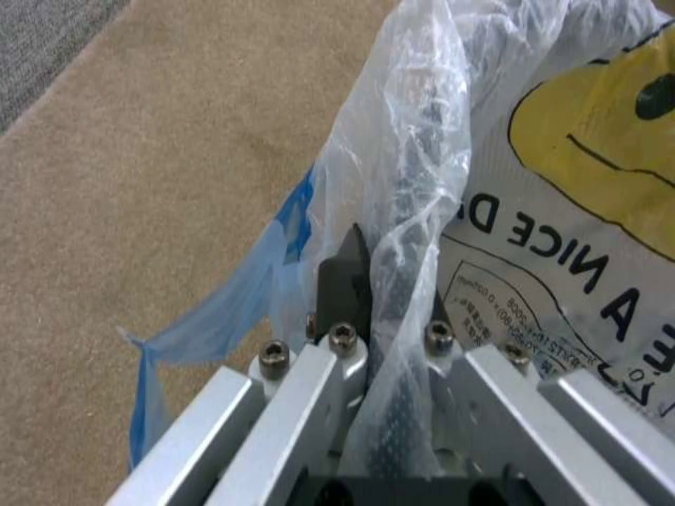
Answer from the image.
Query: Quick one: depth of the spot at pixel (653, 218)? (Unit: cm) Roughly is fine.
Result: 17 cm
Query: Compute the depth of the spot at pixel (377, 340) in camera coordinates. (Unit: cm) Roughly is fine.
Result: 11 cm
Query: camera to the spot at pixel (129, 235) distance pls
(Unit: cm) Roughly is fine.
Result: 38 cm
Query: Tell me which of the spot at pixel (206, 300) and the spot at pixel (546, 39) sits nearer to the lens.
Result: the spot at pixel (546, 39)
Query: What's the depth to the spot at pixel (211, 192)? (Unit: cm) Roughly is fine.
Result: 42 cm
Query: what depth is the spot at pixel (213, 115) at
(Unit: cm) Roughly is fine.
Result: 46 cm
